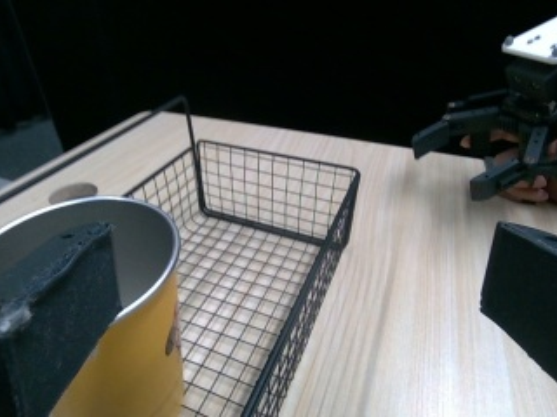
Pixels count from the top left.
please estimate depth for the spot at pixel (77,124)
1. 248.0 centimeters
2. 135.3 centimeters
2
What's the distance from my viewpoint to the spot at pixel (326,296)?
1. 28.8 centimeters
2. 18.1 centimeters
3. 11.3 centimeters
1
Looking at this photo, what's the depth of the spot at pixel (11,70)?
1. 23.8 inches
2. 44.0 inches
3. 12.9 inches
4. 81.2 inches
4
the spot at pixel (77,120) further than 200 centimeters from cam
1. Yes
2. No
2
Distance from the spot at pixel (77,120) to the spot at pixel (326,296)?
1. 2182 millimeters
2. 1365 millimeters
2
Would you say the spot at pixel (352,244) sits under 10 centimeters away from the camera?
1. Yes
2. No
2
